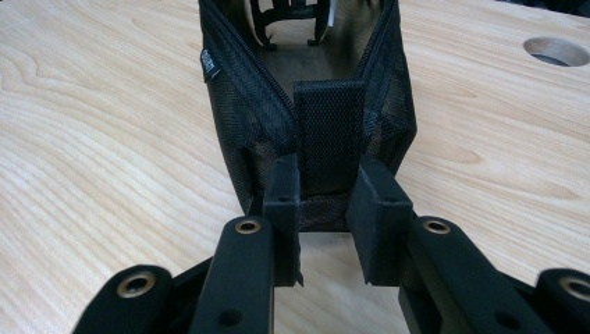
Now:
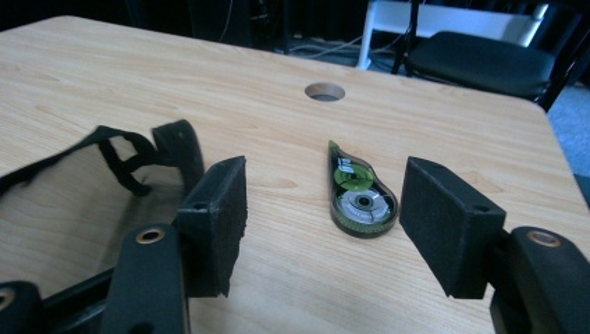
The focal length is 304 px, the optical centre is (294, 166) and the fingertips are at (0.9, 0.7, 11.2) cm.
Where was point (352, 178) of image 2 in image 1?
out of view
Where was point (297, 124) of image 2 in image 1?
[534, 97]
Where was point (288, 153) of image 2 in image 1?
[540, 142]
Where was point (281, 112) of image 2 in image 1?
[502, 76]
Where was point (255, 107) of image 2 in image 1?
[461, 67]
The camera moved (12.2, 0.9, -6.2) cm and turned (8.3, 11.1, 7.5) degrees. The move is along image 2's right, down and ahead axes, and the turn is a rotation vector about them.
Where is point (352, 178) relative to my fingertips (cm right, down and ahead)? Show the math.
In image 1: out of view, so can't triangulate
Depth by eye ≈ 23.8 cm
Right of the camera = (x − centre x) × depth / focal length = (352 − 294) × 23.8 / 304 = 4.5 cm
Down from the camera = (y − centre y) × depth / focal length = (178 − 166) × 23.8 / 304 = 0.9 cm
From the fingertips = (right, down, depth) − fingertips = (4.5, 0.9, 23.8) − (0.9, 0.7, 11.2) = (3.6, 0.2, 12.6) cm
Between the fingers? no
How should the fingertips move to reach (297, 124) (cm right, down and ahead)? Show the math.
In image 1: (534, 97)
Lens distortion: small
Without the rotation = (534, 97) rotated by (-8.3, -11.1, -7.5) degrees = (439, 125)
Shift in x = 439 − 297 = 142 px
Pixels from centre = 439 − 294 = 145 px
Depth = (focal length × move right − pixels from centre × move ahead) / shift = (304 × 12.2 − 145 × (-6.2)) / 142 = (3708.8 − (-899)) / 142 = 4607.8 / 142 = 32.4 cm
Right of the camera = (x − centre x) × depth / focal length = (297 − 294) × 32.4 / 304 = 0.3 cm
Down from the camera = (y − centre y) × depth / focal length = (124 − 166) × 32.4 / 304 = -4.5 cm
From the fingertips = (right, down, depth) − fingertips = (0.3, -4.5, 32.4) − (0.9, 0.7, 11.2) = (-0.6, -5.2, 21.2) cm
Between the fingers? no
